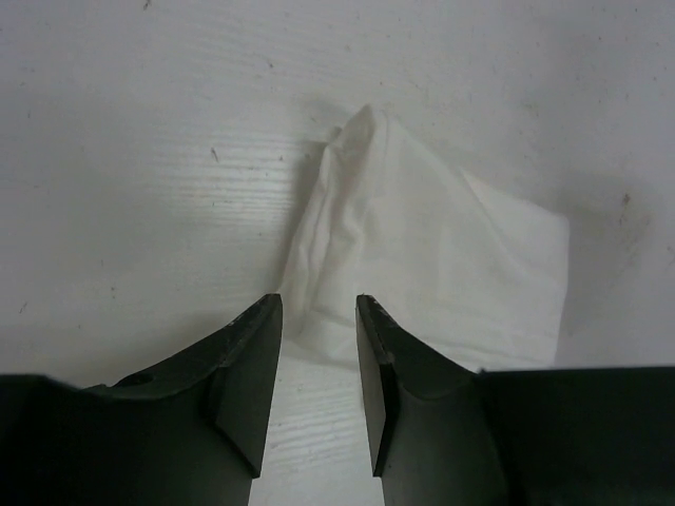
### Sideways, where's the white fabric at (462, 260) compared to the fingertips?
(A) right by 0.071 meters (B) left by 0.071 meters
(A)

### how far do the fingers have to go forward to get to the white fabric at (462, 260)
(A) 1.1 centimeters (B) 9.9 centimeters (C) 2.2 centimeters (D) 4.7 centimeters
(D)

